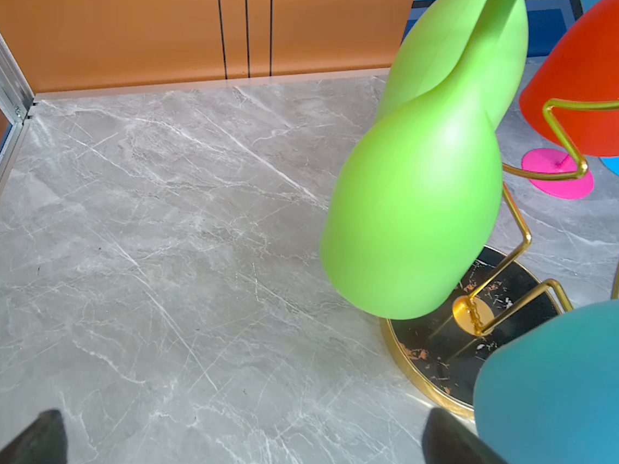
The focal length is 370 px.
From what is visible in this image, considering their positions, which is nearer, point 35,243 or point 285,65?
point 35,243

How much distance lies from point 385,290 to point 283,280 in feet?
0.64

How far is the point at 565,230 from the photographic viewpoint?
1.483 ft

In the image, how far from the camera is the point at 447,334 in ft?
1.15

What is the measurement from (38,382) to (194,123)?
345 mm

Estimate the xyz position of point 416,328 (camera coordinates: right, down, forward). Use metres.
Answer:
(0.091, 0.079, 0.349)

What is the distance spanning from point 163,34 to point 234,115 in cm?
16.1

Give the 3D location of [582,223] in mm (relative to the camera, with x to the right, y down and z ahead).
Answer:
(290, -10, 459)

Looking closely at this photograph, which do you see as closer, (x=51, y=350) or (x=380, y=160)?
(x=380, y=160)

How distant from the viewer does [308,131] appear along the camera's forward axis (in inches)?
19.78

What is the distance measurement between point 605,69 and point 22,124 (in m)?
0.66

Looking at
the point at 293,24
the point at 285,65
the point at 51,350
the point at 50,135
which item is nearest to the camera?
the point at 51,350

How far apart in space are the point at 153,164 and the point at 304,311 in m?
0.26

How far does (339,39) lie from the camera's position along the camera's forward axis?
0.57 m

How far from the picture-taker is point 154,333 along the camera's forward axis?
33.7cm

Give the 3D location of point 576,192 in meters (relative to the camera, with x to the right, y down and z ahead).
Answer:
(0.300, -0.044, 0.482)

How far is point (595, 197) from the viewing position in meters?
0.48

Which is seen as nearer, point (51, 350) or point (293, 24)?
point (51, 350)

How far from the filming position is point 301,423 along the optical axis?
31.5cm

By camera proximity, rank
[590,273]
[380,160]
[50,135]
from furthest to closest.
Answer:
[50,135], [590,273], [380,160]

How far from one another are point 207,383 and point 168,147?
0.29m

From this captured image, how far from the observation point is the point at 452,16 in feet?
0.74

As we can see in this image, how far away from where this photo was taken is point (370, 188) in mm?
174
